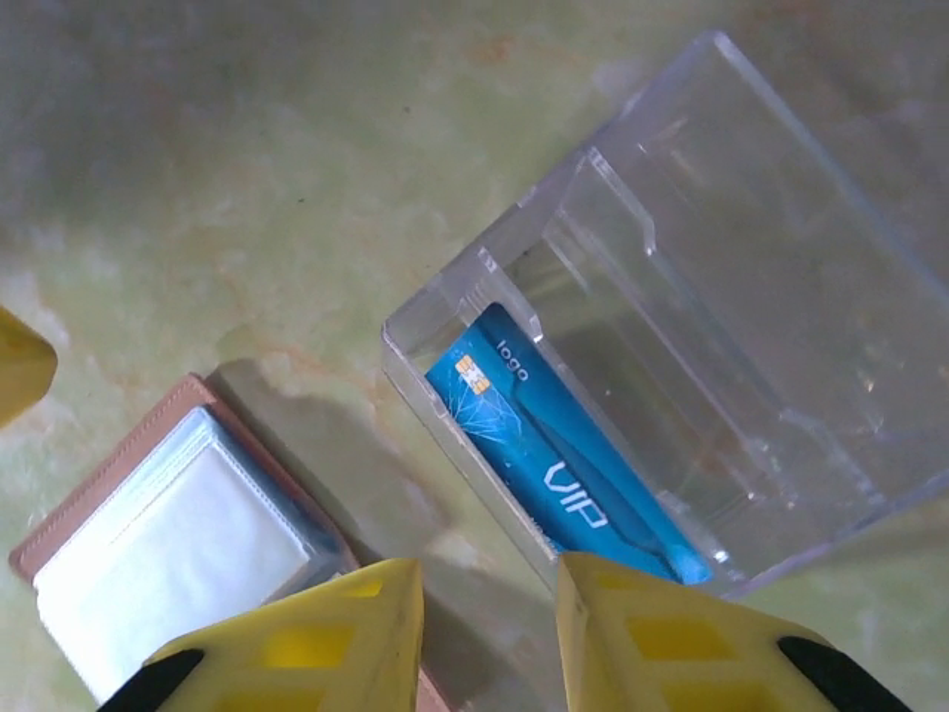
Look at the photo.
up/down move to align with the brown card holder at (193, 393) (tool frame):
down by 24 millimetres
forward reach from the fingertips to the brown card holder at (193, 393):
108 millimetres
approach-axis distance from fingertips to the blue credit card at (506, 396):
69 millimetres
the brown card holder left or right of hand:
left
